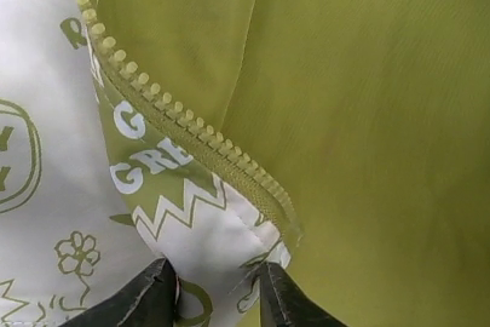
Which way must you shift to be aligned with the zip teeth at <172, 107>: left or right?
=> Left
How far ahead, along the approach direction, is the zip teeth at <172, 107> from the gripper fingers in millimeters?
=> 22 millimeters
